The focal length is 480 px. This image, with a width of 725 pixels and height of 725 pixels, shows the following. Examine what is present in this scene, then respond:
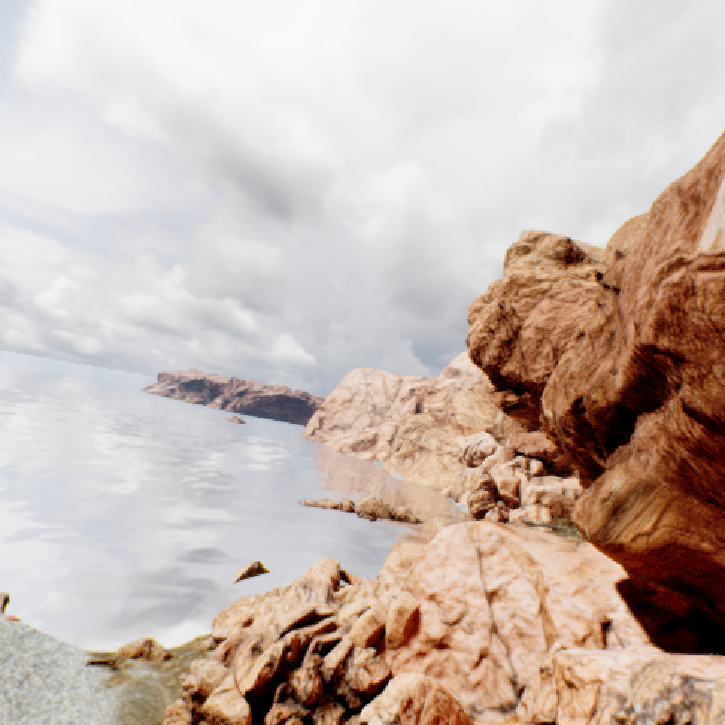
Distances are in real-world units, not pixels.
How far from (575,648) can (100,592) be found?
1155 inches

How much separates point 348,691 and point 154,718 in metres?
8.08

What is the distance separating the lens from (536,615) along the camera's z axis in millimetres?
18455

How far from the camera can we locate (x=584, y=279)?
172ft

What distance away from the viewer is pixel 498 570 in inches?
797

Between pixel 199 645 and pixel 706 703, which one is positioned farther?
pixel 199 645

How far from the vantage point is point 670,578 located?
13469 millimetres

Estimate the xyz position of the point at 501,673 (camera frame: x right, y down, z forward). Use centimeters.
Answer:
(570, 1272, 1865)

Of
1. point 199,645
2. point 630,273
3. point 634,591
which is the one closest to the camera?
point 630,273

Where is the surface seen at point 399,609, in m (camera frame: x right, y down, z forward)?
(1.67, 11.23, 20.97)

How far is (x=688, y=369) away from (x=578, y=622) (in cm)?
1112

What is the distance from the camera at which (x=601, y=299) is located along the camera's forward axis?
19.9 m

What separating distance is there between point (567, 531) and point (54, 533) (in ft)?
215

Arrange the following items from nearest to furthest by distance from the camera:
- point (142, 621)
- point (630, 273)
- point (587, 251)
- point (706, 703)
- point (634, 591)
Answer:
point (706, 703) < point (630, 273) < point (634, 591) < point (142, 621) < point (587, 251)

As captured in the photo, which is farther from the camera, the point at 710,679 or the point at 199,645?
the point at 199,645

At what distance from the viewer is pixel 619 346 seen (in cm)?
1469

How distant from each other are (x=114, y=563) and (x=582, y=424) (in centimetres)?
3484

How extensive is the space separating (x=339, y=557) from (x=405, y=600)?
2643 cm

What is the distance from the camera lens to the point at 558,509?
2944 inches

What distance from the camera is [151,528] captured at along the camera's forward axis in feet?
146

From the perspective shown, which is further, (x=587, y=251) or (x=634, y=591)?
(x=587, y=251)

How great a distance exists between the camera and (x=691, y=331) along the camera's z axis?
10.7 metres

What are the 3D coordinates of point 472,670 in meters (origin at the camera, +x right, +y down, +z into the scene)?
(4.63, 13.02, 19.30)
